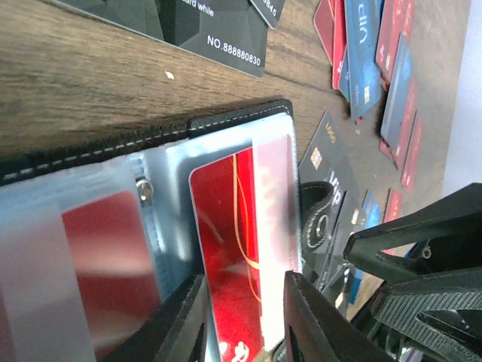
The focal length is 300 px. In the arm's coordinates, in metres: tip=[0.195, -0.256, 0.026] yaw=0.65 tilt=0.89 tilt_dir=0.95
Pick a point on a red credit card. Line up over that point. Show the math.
Red credit card: at (414, 148)
Going straight down, the gripper lands at: (225, 282)
Gap right in the picture ≈ 0.321 m
Gap up in the picture ≈ 0.021 m
Picture right, in the arm's axes = (cos(yaw), sin(yaw)) = (cos(0.65), sin(0.65)) = (0.796, 0.605)
Picture up, in the arm's axes = (-sin(yaw), cos(yaw)) = (-0.605, 0.796)
Move = gap right × picture right + gap up × picture up = 0.321 × (0.796, 0.605) + 0.021 × (-0.605, 0.796) = (0.243, 0.211) m
New position = tip + move = (0.195, -0.256) + (0.243, 0.211) = (0.438, -0.045) m
Distance to move = √(0.243² + 0.211²) = 0.322 m
Lined up before moving (within 0.02 m)? 0.322 ≥ 0.02, so no
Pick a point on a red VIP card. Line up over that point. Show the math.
Red VIP card: at (223, 184)
Going straight down, the gripper lands at: (225, 282)
Gap right in the picture ≈ 0.001 m
Gap up in the picture ≈ 0.034 m
Picture right, in the arm's axes = (cos(yaw), sin(yaw)) = (cos(0.65), sin(0.65)) = (0.796, 0.605)
Picture up, in the arm's axes = (-sin(yaw), cos(yaw)) = (-0.605, 0.796)
Move = gap right × picture right + gap up × picture up = 0.001 × (0.796, 0.605) + 0.034 × (-0.605, 0.796) = (-0.020, 0.028) m
New position = tip + move = (0.195, -0.256) + (-0.020, 0.028) = (0.175, -0.228) m
Distance to move = √((-0.020)² + 0.028²) = 0.034 m
Lined up before moving (within 0.02 m)? 0.034 ≥ 0.02, so no
